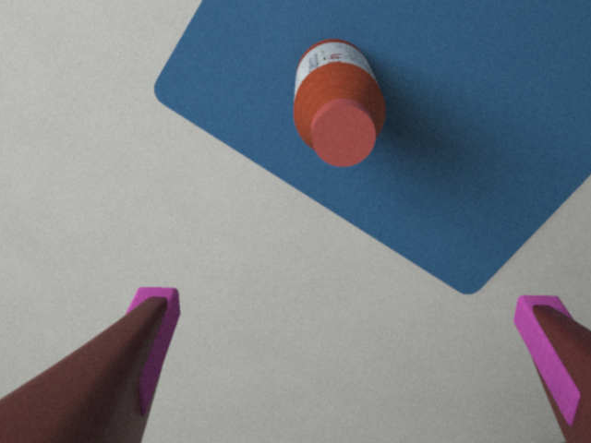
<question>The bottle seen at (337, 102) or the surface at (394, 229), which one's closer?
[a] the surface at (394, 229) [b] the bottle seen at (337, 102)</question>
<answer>[b]</answer>
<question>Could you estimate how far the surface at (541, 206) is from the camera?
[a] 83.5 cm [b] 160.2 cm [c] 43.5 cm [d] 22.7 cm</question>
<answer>[c]</answer>
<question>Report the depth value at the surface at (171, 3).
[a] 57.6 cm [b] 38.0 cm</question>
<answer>[b]</answer>
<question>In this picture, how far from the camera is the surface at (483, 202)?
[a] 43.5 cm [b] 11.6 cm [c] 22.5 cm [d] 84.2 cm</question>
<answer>[a]</answer>
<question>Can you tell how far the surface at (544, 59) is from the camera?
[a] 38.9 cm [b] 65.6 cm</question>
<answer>[a]</answer>
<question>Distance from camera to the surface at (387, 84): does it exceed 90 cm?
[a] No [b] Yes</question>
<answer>[a]</answer>
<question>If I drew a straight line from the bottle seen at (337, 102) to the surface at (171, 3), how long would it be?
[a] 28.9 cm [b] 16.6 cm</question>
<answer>[b]</answer>
